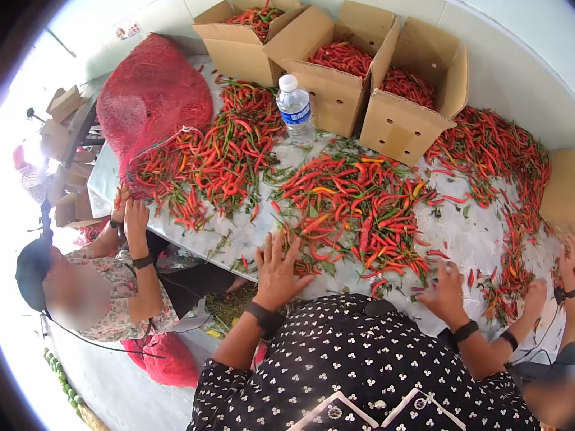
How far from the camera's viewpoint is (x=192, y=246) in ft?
1.74

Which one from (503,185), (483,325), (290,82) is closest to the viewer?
(290,82)

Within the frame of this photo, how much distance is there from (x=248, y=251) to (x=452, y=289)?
1.579 feet

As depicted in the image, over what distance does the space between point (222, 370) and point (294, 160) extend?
1.567 feet

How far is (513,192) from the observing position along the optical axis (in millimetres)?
426

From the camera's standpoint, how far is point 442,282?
15.51 inches

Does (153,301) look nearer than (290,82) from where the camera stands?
No

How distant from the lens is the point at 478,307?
386 millimetres

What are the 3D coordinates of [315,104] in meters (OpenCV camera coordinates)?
(0.055, -0.246, 0.441)

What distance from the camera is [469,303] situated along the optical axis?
0.39 m

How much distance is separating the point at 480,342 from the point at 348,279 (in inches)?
13.08

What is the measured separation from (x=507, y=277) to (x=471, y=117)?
0.50m

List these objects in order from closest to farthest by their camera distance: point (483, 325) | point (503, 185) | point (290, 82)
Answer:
point (290, 82)
point (483, 325)
point (503, 185)

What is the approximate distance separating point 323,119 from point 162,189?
1.587ft

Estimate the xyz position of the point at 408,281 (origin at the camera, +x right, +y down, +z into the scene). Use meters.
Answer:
(0.276, 0.153, 0.438)

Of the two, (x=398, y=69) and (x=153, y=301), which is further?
(x=153, y=301)

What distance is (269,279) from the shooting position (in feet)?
1.42

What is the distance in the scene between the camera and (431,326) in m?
0.41

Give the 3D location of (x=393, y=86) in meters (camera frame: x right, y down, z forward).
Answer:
(0.229, -0.303, 0.399)

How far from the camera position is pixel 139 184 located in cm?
58.9

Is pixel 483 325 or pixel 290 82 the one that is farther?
pixel 483 325

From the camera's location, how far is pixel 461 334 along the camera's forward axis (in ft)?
0.93

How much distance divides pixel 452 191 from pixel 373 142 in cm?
25.9
